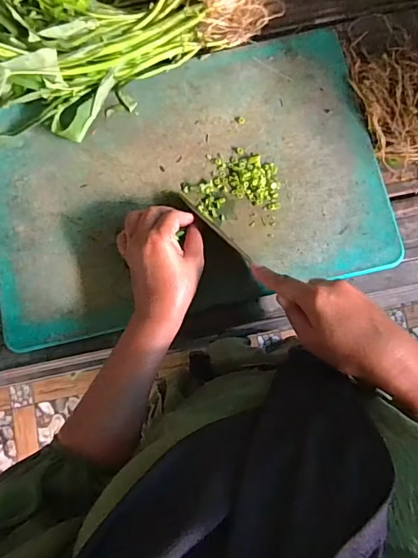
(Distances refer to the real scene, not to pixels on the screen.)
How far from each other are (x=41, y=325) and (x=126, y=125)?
249mm

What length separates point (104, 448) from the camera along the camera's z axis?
39.0cm

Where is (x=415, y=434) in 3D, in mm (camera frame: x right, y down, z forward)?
(132, 99, 277)

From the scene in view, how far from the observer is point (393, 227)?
0.476 m

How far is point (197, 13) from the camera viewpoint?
481mm

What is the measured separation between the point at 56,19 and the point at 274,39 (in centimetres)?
25.3

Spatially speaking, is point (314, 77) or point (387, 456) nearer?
point (387, 456)

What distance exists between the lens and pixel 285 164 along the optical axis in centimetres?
49.0

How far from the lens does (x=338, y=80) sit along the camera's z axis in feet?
1.654

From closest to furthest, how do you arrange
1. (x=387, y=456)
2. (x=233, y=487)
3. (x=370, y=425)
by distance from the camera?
(x=233, y=487), (x=387, y=456), (x=370, y=425)

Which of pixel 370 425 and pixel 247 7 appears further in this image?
pixel 247 7

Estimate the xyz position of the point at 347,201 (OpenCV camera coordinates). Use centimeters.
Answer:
(15.5, -8.8, 48.2)

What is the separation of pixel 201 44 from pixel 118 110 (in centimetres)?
12.5

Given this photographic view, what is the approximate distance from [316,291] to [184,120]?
26.7 cm

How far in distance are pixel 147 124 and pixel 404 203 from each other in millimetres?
312

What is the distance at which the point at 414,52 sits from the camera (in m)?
0.501

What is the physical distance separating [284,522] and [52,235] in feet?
1.282

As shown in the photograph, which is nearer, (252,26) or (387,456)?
(387,456)

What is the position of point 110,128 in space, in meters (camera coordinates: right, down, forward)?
(-0.115, -0.176, 0.505)

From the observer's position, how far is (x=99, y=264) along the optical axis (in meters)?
0.485

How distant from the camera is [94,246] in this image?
487 millimetres

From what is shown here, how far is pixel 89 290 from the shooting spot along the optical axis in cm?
48.0

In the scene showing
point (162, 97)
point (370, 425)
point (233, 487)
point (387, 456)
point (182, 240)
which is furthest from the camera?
point (162, 97)
